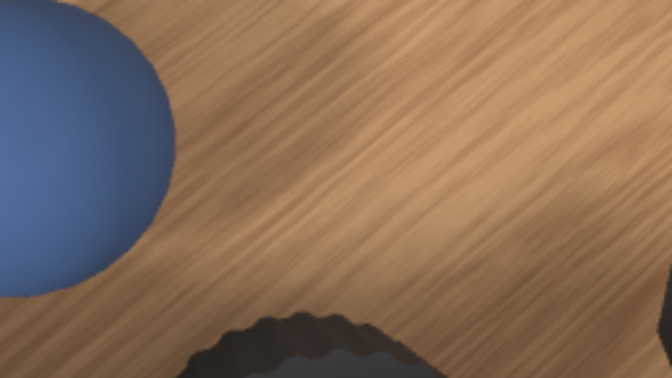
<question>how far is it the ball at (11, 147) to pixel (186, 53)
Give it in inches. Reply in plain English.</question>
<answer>Measured in 3D, the distance from the ball at (11, 147) to pixel (186, 53) is 1.9 inches.</answer>
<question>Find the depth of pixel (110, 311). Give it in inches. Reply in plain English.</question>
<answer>The camera is separated from pixel (110, 311) by 5.7 inches.</answer>
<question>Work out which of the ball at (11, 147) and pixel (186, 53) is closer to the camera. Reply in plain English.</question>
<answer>Of the ball at (11, 147) and pixel (186, 53), the lower depth value goes to the ball at (11, 147).</answer>
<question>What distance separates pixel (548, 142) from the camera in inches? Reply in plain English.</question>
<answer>The scene depth at pixel (548, 142) is 6.2 inches.</answer>
